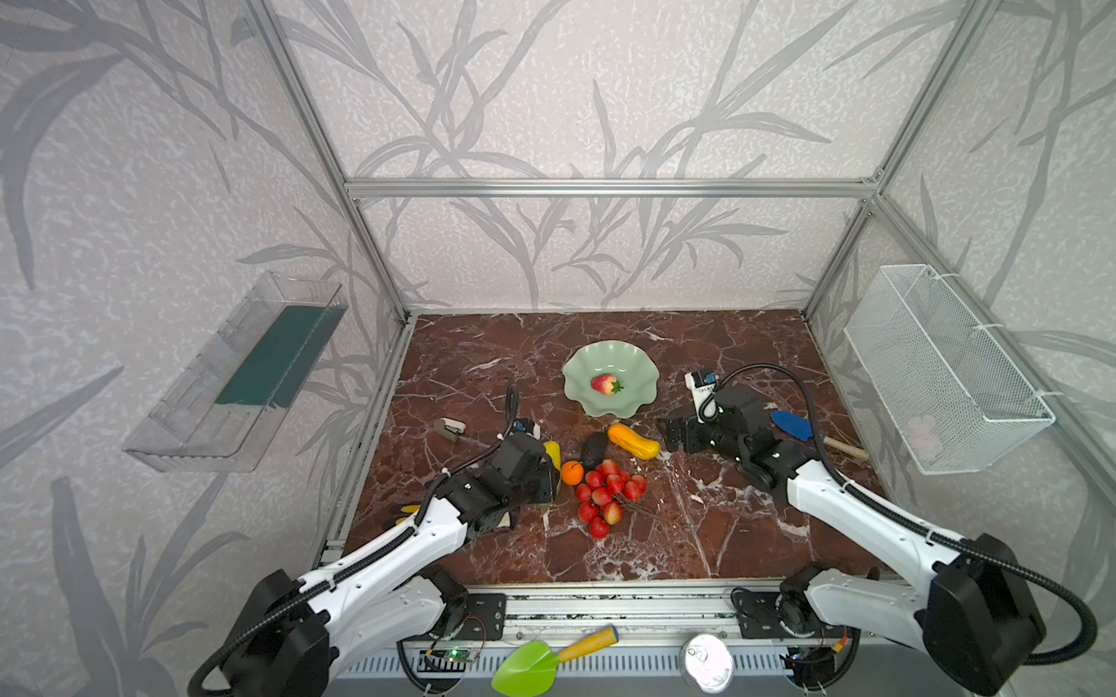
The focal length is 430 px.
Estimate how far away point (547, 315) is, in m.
1.235
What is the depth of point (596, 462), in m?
0.905
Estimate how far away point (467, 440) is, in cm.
98.2
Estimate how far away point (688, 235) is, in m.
1.093
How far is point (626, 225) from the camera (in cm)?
107.1
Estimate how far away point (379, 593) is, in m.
0.478
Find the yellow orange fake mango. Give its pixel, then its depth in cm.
(646, 449), 92.4 cm
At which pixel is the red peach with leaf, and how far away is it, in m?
(607, 385), 1.029 m
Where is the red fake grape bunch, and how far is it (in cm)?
(604, 490), 83.9 cm
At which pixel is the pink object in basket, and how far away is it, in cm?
(921, 432), 75.2 cm
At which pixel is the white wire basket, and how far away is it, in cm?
(934, 393), 81.3 cm
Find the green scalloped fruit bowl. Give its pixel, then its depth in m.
(632, 367), 1.083 m
